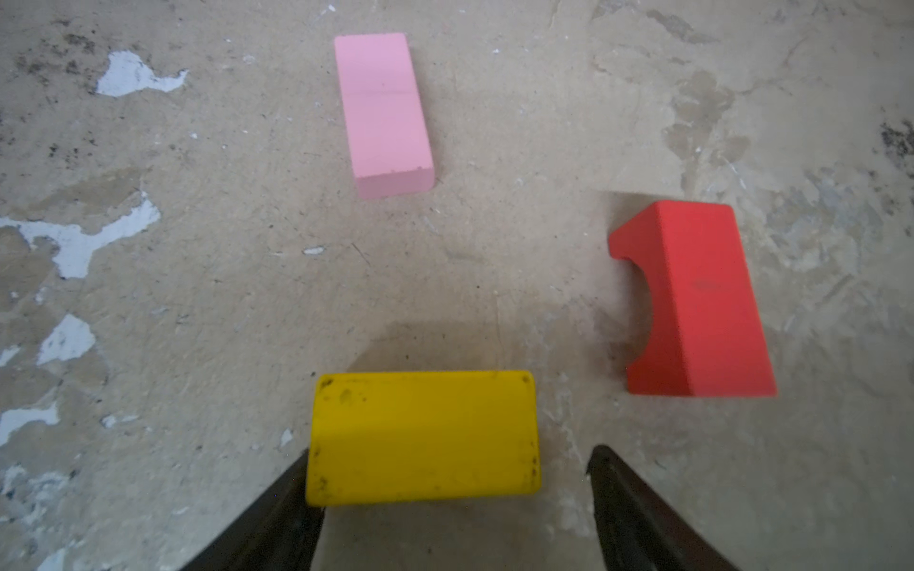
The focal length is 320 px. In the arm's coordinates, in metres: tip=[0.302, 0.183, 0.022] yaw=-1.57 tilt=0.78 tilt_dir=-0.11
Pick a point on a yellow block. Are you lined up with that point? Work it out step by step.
Yellow block: pixel (422, 438)
Spot straight below the gripper: (452, 468)
Offset right in the image ≈ -0.009 m
Offset up in the image ≈ 0.009 m
Image right, in the arm's axes = (cos(yaw), sin(yaw)) = (cos(-1.57), sin(-1.57)) = (0.001, -1.000)
Image up, in the arm's axes = (-sin(yaw), cos(yaw)) = (1.000, 0.001)
Move = offset right · image right + offset up · image up = -0.009 · (0.001, -1.000) + 0.009 · (1.000, 0.001) = (0.009, 0.009) m
Target = tip + move = (0.302, 0.183) + (0.009, 0.009) = (0.311, 0.192) m
Distance to move = √(0.009² + 0.009²) = 0.013 m
Lined up (within 0.02 m)? 0.013 < 0.02, so yes
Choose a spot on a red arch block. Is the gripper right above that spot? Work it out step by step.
Red arch block: pixel (702, 301)
Spot straight below the gripper: (452, 468)
Offset right in the image ≈ 0.077 m
Offset up in the image ≈ 0.045 m
Image right, in the arm's axes = (cos(yaw), sin(yaw)) = (cos(-1.57), sin(-1.57)) = (0.001, -1.000)
Image up, in the arm's axes = (-sin(yaw), cos(yaw)) = (1.000, 0.001)
Move = offset right · image right + offset up · image up = 0.077 · (0.001, -1.000) + 0.045 · (1.000, 0.001) = (0.045, -0.077) m
Target = tip + move = (0.302, 0.183) + (0.045, -0.077) = (0.347, 0.106) m
Distance to move = √(0.045² + (-0.077)²) = 0.089 m
Lined up (within 0.02 m)? 0.089 ≥ 0.02, so no
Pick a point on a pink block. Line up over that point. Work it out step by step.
Pink block: pixel (383, 113)
Spot straight below the gripper: (452, 468)
Offset right in the image ≈ -0.027 m
Offset up in the image ≈ 0.113 m
Image right, in the arm's axes = (cos(yaw), sin(yaw)) = (cos(-1.57), sin(-1.57)) = (0.001, -1.000)
Image up, in the arm's axes = (-sin(yaw), cos(yaw)) = (1.000, 0.001)
Move = offset right · image right + offset up · image up = -0.027 · (0.001, -1.000) + 0.113 · (1.000, 0.001) = (0.113, 0.027) m
Target = tip + move = (0.302, 0.183) + (0.113, 0.027) = (0.415, 0.210) m
Distance to move = √(0.113² + 0.027²) = 0.116 m
Lined up before the move (within 0.02 m)? 0.116 ≥ 0.02, so no
